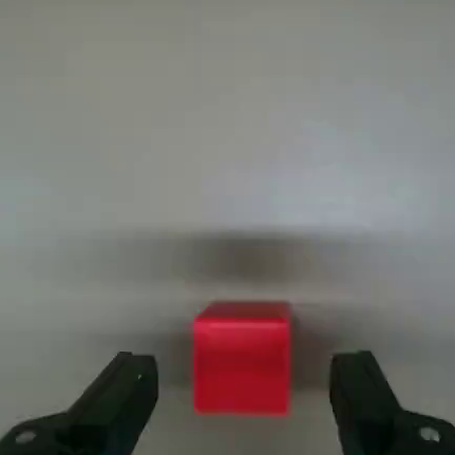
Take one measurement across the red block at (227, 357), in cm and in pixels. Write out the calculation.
Physical span: about 4.8 cm
Edges: (193, 357), (289, 357)
Apparent span = 289 - 193 = 96 px
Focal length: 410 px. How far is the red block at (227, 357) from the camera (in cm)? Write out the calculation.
Distance from the camera = focal length * physical span / apparent span = 410 * 4.8 / 96 = 20.5 cm
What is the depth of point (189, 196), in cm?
25.1
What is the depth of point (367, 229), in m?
0.247
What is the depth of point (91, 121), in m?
0.253
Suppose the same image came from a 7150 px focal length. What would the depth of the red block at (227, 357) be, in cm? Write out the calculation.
Distance from the camera = focal length * physical span / apparent span = 7150 * 4.8 / 96 = 357.5 cm
